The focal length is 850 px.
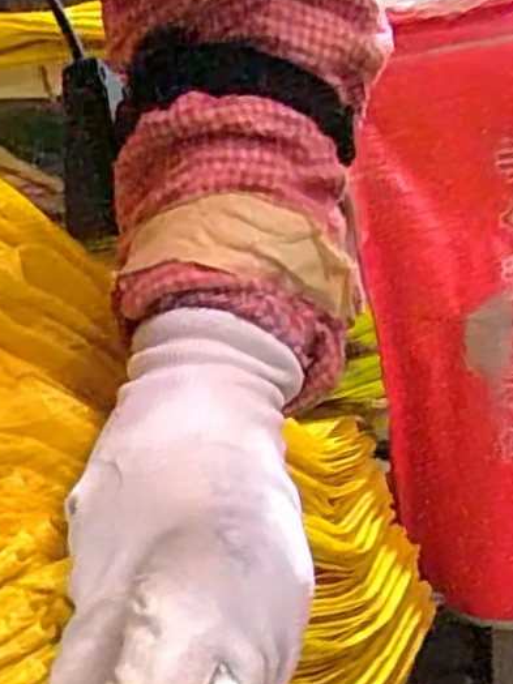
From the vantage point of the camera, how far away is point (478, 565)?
0.838 meters

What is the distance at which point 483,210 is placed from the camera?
0.753 meters

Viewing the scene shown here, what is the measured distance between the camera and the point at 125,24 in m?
0.326

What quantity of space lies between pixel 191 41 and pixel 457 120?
493 millimetres

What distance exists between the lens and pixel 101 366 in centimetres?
31.5

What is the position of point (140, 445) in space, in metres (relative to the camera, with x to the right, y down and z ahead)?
(-0.032, 0.029, 0.239)

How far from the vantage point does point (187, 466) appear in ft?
0.751

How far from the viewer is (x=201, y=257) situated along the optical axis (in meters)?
0.263

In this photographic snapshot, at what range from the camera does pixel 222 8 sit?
30.4 cm

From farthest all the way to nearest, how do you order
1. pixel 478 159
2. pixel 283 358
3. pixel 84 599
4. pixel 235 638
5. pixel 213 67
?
pixel 478 159
pixel 213 67
pixel 283 358
pixel 84 599
pixel 235 638

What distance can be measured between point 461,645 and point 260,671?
733mm

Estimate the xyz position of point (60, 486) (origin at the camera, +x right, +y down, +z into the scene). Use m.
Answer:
(-0.063, 0.047, 0.277)

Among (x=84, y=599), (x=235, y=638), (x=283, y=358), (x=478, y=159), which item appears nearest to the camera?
(x=235, y=638)

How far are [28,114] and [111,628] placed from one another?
881 mm

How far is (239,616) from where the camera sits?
21.2 cm

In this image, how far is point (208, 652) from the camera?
20.6cm

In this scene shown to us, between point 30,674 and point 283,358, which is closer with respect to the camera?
point 30,674

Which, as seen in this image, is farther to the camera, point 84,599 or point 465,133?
point 465,133

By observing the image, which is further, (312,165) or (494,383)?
(494,383)

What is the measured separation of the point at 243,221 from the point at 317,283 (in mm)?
33

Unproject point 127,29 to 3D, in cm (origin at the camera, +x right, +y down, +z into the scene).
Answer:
(-4.6, -11.2, 32.6)

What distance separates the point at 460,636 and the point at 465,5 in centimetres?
61.9

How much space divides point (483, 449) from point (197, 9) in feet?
1.818
